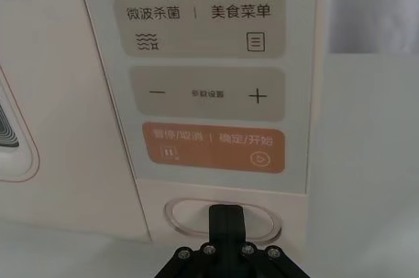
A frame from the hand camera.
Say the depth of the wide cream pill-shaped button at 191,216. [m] about 0.177 m
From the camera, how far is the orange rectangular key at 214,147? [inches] about 5.9 in
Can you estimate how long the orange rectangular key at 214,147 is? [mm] about 59 mm
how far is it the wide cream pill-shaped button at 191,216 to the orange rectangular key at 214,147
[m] about 0.048 m
